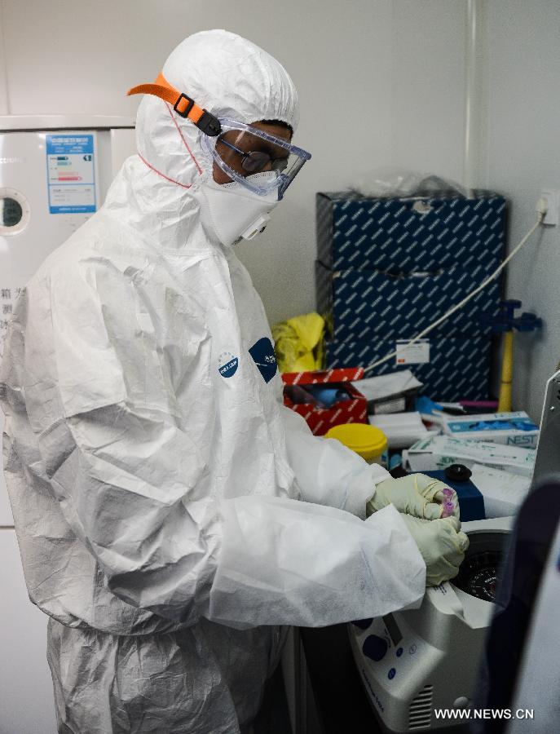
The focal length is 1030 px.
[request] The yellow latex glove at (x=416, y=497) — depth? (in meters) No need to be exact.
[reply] 1.4 m, roughly.
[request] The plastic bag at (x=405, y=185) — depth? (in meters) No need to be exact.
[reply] 2.0 m, roughly.
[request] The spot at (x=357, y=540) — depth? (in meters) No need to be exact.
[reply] 1.2 m, roughly.
